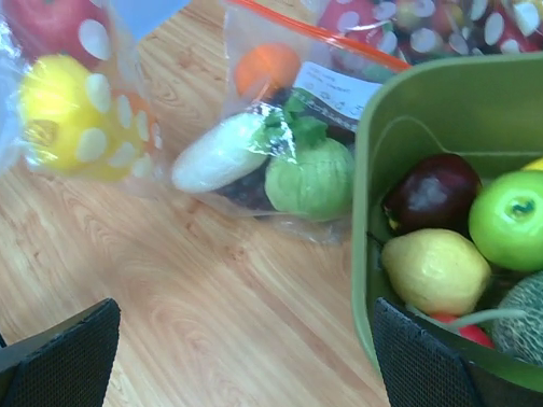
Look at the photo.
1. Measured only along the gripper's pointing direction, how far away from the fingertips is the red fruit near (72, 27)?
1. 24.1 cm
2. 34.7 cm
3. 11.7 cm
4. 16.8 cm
1
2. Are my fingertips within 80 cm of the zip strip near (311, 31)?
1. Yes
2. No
1
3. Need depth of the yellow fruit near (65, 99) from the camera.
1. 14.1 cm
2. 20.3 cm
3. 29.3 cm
3
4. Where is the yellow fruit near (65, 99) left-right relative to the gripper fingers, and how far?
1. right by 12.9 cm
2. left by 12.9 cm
2
